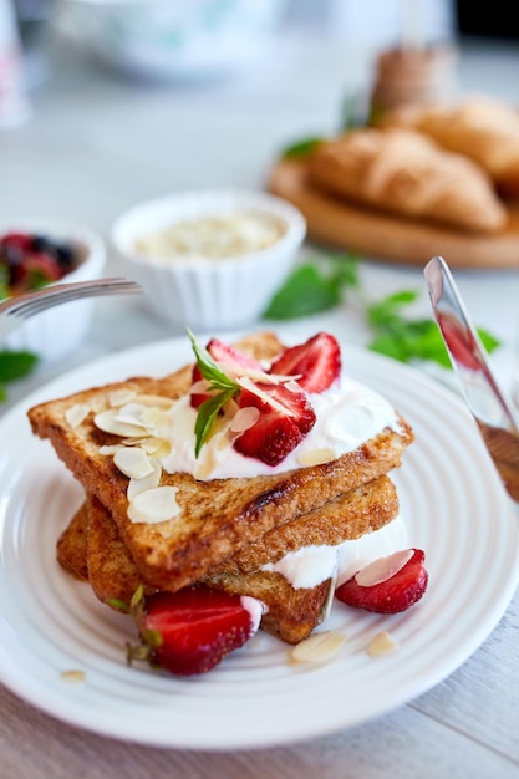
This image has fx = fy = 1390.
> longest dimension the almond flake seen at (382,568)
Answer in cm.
2.1 cm.
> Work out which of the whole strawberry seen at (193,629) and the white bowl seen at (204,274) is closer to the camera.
The whole strawberry.
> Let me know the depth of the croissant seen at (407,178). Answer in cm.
71.5 cm.
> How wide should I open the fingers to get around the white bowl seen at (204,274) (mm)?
82 mm.
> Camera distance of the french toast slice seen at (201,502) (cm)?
45.9 cm.
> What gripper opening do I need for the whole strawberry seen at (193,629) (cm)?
2.7 cm.
